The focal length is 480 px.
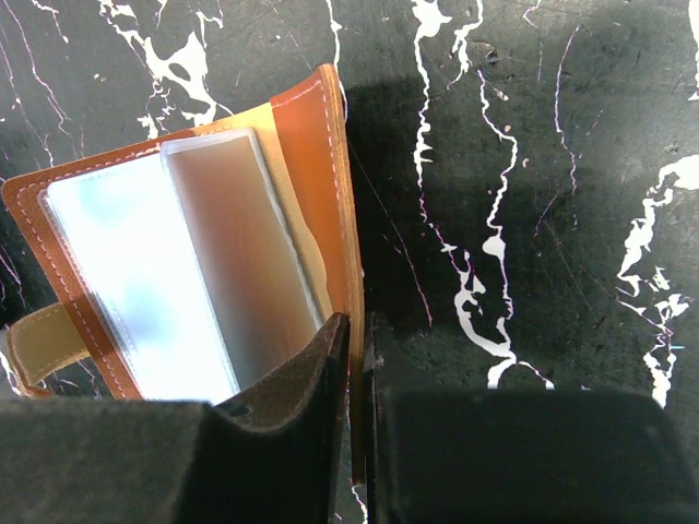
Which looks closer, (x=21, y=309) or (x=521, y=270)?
(x=521, y=270)

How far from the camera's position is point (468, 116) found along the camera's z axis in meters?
0.135

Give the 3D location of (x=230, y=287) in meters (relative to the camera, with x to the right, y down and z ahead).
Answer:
(-0.039, 0.009, 0.159)

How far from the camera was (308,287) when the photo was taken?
169 millimetres

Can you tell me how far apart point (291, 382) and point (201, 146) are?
90 millimetres

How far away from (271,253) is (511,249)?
3.10 inches

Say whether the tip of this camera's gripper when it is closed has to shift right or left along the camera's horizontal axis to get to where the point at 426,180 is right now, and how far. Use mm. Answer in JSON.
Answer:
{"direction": "right", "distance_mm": 23}

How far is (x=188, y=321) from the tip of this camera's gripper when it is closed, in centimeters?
5.8

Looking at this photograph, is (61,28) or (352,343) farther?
(61,28)

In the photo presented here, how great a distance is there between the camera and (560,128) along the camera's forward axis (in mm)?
125

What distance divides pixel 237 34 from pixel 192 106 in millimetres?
34

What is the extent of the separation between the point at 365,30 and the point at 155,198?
0.266 feet

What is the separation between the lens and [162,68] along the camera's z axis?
0.579 ft

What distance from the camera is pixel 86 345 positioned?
16.2 cm

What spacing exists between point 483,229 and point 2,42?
0.699 ft

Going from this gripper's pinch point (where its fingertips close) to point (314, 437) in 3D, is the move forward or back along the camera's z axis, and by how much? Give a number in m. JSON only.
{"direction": "back", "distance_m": 0.071}

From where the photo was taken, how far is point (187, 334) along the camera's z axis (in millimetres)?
165

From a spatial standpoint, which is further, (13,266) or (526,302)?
(13,266)

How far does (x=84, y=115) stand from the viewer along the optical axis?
204 mm

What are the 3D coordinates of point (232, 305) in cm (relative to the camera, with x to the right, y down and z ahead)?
(-3.9, 1.4, 16.1)

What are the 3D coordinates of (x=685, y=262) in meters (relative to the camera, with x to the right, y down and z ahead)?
(0.093, 0.000, 0.124)

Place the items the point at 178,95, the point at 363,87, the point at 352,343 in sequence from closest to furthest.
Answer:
the point at 352,343 → the point at 363,87 → the point at 178,95

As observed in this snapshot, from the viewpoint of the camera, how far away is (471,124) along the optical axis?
13.5 centimetres

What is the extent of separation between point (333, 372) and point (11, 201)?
11.2 cm

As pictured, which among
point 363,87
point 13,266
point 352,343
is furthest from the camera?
point 13,266

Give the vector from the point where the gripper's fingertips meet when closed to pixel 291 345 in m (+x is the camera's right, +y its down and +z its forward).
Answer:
(-0.023, 0.011, 0.024)

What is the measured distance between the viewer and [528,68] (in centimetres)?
12.3
